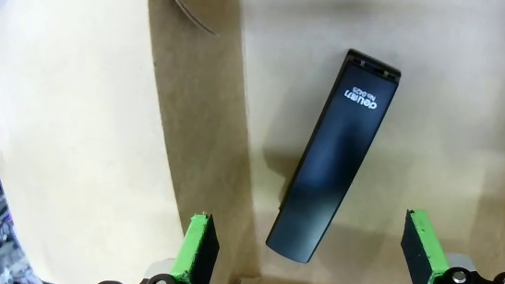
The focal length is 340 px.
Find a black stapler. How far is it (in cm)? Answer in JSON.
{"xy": [333, 159], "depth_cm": 16.8}
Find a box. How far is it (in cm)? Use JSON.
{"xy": [476, 75], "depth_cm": 17.1}
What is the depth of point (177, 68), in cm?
14.3
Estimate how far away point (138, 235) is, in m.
0.164
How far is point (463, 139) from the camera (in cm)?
18.7
